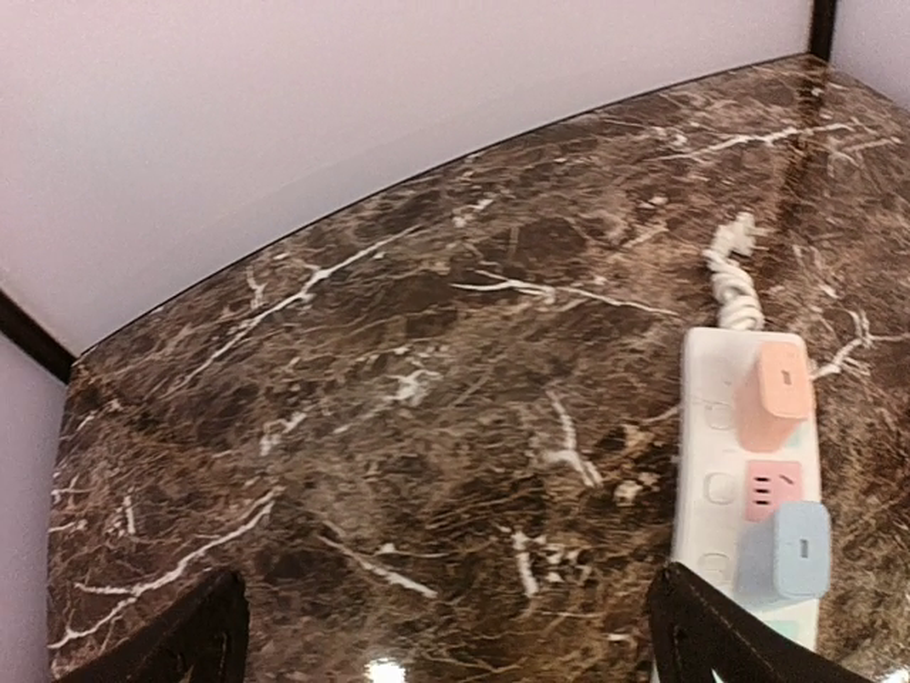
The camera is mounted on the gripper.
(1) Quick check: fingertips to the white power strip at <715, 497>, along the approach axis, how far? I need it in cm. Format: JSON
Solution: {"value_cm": 9.9}
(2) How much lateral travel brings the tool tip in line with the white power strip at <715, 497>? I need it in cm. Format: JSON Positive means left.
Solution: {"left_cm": -13.3}
